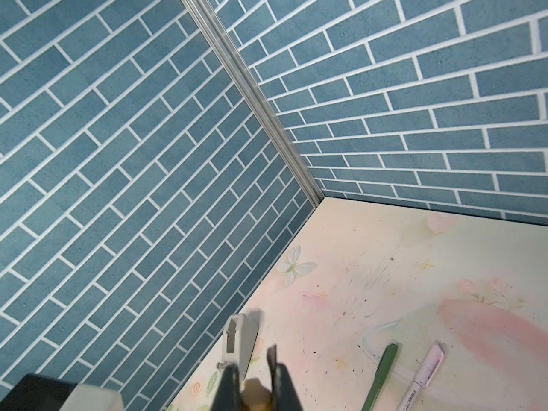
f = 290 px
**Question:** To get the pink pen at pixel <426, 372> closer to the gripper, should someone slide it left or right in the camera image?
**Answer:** Left

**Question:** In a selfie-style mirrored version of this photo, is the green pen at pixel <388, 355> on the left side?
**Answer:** Yes

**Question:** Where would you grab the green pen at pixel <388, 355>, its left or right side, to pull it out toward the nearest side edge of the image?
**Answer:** Right

